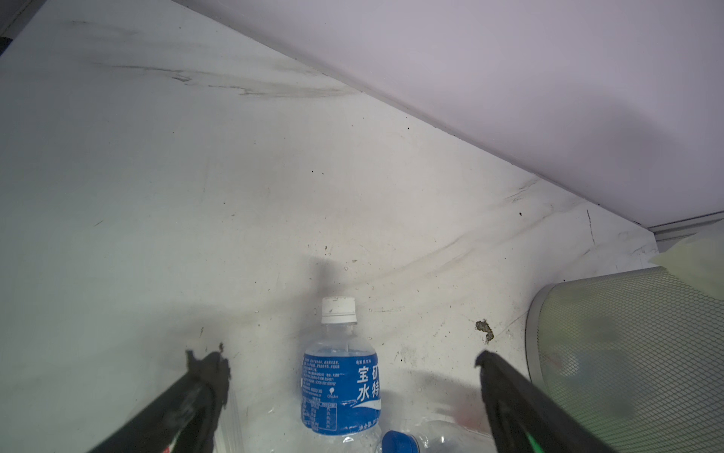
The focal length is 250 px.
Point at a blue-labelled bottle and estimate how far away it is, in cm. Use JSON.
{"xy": [339, 384], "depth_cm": 18.5}
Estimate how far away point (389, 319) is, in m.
0.278
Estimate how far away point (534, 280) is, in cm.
39.2
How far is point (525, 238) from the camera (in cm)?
41.2
